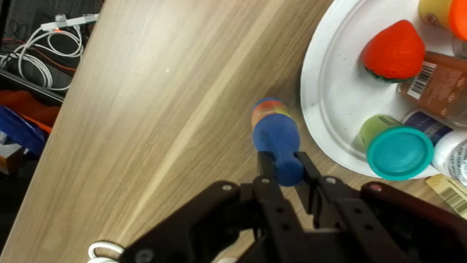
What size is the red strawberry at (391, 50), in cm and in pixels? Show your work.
Real size ≈ 4.7 cm
Edge pixels: (379, 31), (410, 80)
Size in the image = √((410 − 379)² + (80 − 31)²) = 58 px
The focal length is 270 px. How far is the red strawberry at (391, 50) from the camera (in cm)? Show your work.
Distance = focal length × real size ÷ size in the image = 270 × 4.7 ÷ 58 = 21.9 cm
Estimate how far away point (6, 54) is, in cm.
130.0
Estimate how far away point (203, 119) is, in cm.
28.1
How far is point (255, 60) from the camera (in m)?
0.252
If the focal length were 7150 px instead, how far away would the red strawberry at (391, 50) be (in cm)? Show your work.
Distance = focal length × real size ÷ size in the image = 7150 × 4.7 ÷ 58 = 579.4 cm
